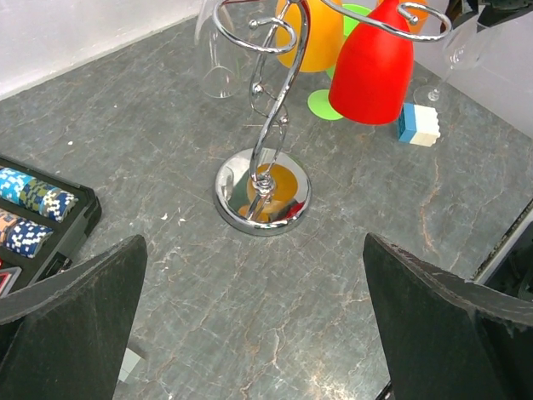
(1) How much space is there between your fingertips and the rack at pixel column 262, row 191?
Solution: About 0.375 metres.
